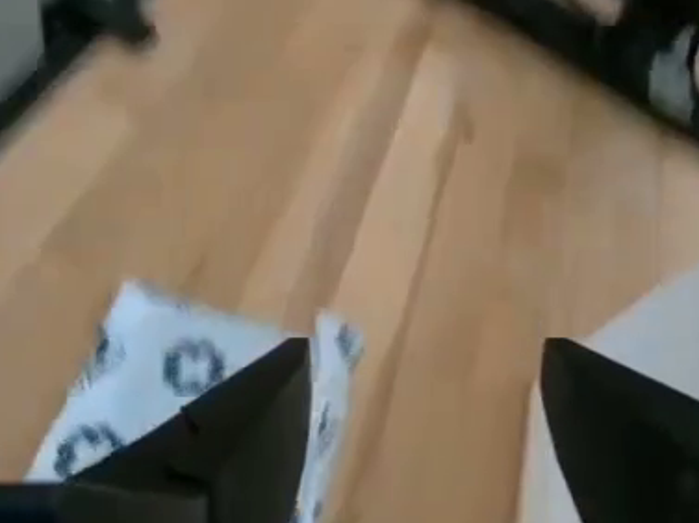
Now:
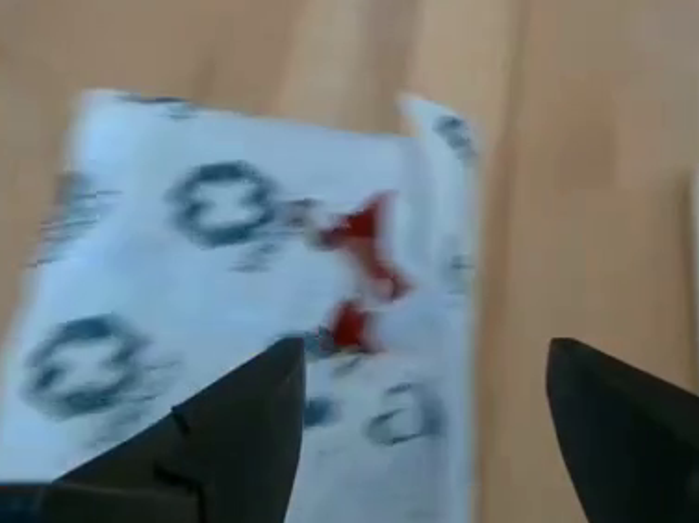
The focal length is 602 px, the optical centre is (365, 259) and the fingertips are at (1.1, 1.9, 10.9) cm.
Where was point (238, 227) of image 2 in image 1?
[198, 384]
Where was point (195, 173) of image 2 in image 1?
[178, 343]
